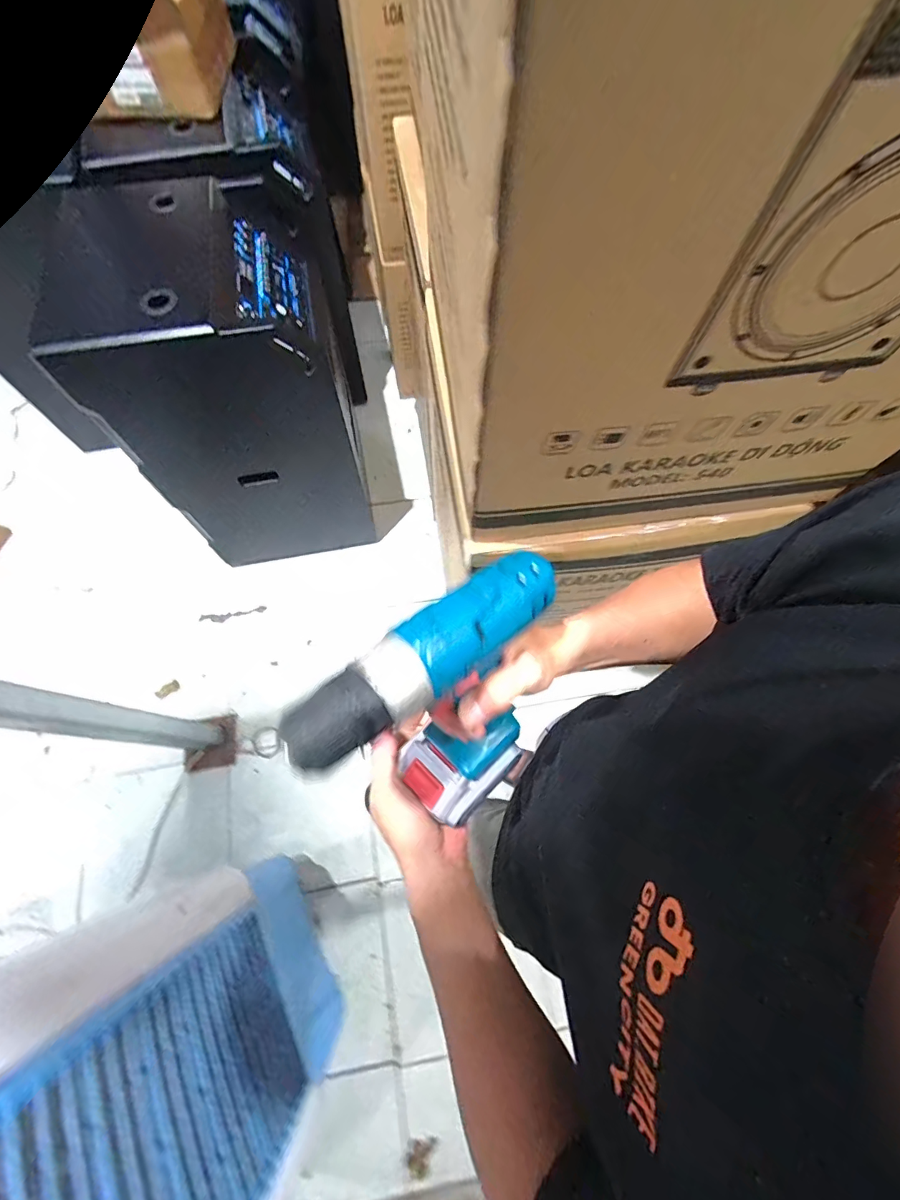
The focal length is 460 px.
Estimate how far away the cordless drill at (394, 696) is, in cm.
30.9
